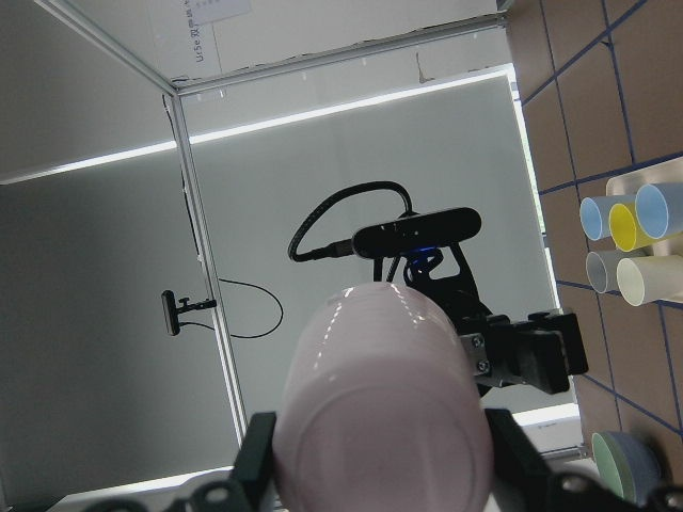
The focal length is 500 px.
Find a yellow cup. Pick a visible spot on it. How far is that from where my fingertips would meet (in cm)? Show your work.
Where the fingertips would meet: pixel (380, 434), depth ≈ 16.0 cm
Yellow cup: pixel (630, 237), depth ≈ 77.8 cm
Forward = object depth − fingertip depth = 77.8 − 16.0 = 61.8 cm
Right of the fingertips ≈ 43.8 cm
Down from the fingertips ≈ -8.7 cm
Straight-line distance = √(forward² + right² + down²) = √(61.8² + 43.8² + (-8.7)²) = 76.2 cm
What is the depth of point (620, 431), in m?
1.115
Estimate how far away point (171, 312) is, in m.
1.303
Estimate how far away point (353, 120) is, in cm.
244.9
